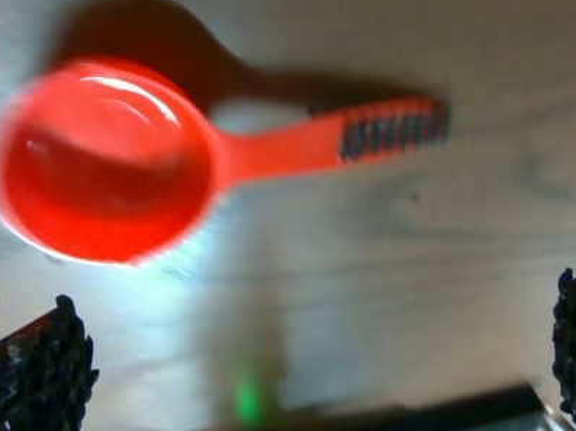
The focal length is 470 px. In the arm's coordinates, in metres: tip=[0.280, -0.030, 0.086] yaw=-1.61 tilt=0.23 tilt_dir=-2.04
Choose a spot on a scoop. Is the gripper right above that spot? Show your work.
Scoop: at (110, 164)
Spot straight below the gripper: (258, 151)
Gap right in the picture: about -0.051 m
Gap up in the picture: about -0.003 m
Picture right, in the arm's axes = (cos(yaw), sin(yaw)) = (cos(-1.61), sin(-1.61)) = (-0.039, -0.999)
Picture up, in the arm's axes = (-sin(yaw), cos(yaw)) = (0.999, -0.039)
Move = gap right * picture right + gap up * picture up = -0.051 * (-0.039, -0.999) + (-0.003) * (0.999, -0.039) = (-0.001, 0.051) m
Target = tip + move = (0.280, -0.030) + (-0.001, 0.051) = (0.279, 0.021) m
Distance to move = sqrt((-0.001)^2 + 0.051^2) = 0.051 m
Lined up (within 0.02 m)? 0.051 >= 0.02, so no
